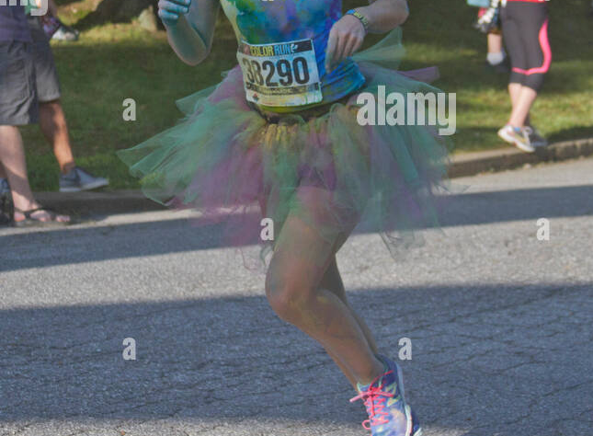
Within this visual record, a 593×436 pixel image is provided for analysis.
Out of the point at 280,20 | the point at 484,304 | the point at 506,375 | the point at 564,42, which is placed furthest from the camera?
the point at 564,42

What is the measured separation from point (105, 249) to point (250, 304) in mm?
1744

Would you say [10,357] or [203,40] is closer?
[203,40]

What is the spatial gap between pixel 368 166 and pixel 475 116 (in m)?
8.79

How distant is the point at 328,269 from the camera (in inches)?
187

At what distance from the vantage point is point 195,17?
185 inches

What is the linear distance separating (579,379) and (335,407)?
1.03 meters

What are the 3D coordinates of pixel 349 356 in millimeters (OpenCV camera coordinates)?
(175, 452, 4705)

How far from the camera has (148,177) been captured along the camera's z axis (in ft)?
16.7

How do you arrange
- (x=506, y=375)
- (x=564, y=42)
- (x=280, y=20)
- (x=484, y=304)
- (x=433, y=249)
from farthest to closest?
1. (x=564, y=42)
2. (x=433, y=249)
3. (x=484, y=304)
4. (x=506, y=375)
5. (x=280, y=20)

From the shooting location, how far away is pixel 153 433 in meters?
5.17

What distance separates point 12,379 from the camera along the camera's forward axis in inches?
231

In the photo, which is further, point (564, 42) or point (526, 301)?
point (564, 42)

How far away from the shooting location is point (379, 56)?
16.2 ft

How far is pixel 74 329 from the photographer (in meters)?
6.69

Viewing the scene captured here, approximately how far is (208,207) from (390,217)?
0.62 meters

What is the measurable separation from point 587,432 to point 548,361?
3.23 ft

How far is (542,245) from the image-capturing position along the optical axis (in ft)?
28.0

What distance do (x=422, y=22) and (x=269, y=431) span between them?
10750 millimetres

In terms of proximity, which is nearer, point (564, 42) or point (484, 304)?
point (484, 304)

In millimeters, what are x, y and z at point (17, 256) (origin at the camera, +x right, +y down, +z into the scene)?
(-1610, 218, 8471)

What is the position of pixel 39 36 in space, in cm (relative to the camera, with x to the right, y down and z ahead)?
(-169, -120, 953)

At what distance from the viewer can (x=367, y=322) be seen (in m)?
6.84
